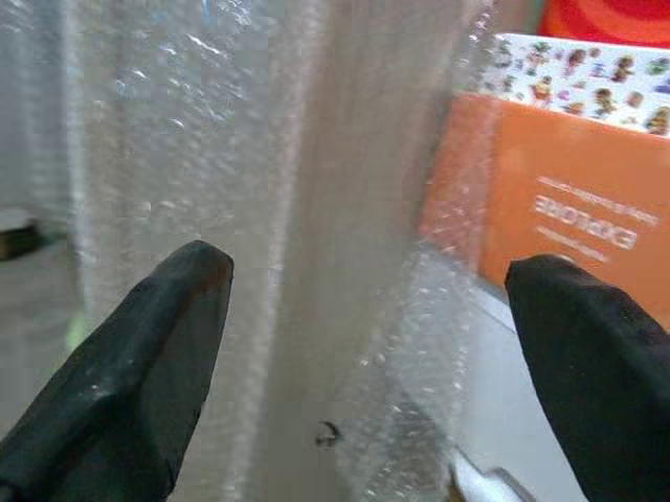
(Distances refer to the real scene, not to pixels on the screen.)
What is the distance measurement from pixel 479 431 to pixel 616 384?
327mm

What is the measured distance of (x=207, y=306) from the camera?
0.081 meters

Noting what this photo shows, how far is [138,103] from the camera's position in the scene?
0.673ft

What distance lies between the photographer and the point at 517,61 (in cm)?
32.5

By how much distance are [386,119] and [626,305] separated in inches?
10.42

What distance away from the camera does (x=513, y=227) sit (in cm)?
30.8

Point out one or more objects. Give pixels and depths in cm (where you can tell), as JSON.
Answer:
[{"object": "bubble film", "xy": [263, 208]}, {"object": "orange box", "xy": [570, 220], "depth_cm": 27.9}]

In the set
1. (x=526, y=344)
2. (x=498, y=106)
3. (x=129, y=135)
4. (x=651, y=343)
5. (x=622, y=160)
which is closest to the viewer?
(x=651, y=343)

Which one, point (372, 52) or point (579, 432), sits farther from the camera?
point (372, 52)

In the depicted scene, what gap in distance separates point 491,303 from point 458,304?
29 mm

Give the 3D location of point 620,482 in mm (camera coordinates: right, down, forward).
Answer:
(44, 37, 66)

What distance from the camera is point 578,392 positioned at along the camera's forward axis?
2.92 inches

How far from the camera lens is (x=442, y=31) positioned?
1.019 ft

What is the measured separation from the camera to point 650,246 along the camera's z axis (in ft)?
0.811

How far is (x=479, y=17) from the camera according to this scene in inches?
12.83

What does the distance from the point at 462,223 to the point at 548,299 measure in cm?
26.0

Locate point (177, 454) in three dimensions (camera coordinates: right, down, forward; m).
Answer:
(-0.027, 0.035, 0.072)

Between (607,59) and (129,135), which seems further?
(607,59)
